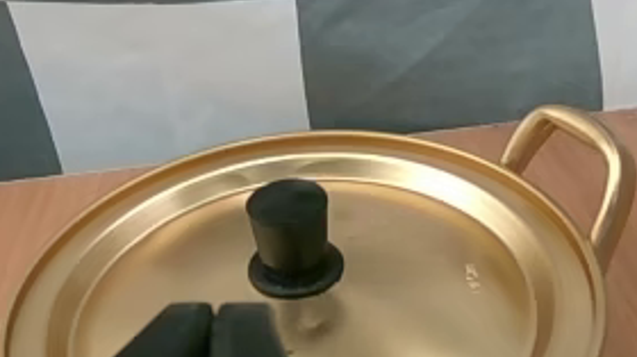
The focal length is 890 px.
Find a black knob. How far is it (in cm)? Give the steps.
Location: (294, 264)
Edges: (292, 180), (296, 296)
Size in pixels = sqrt((296 - 292)^2 + (296 - 180)^2) = 116 px
Real size: about 3.2 cm
Distance from the camera = focal length * real size / size in pixels = 890 * 3.2 / 116 = 24.6 cm
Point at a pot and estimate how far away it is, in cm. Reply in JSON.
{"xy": [437, 294], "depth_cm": 25.2}
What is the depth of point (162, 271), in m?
0.280
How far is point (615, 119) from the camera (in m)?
0.462
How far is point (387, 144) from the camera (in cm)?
32.2
